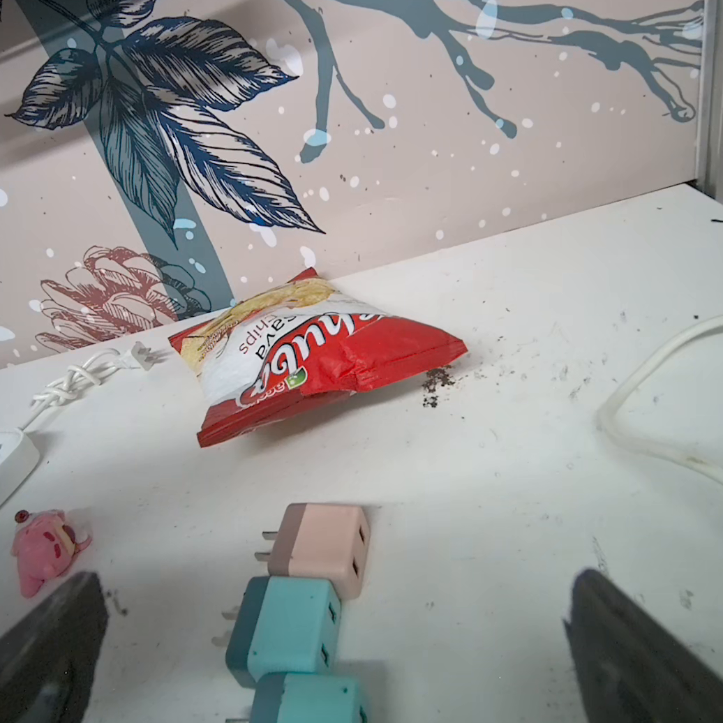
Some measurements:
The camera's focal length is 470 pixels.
### After rotating the image 180 degrees, does the pink pig near (47, 545) appear to the left of the blue socket block near (285, 635)?
no

### To narrow the gap between the blue socket block near (285, 635) and the pink pig near (47, 545) by nudging only the pink pig near (47, 545), which side of the pink pig near (47, 545) do you touch, left or right, in the camera's view?
left

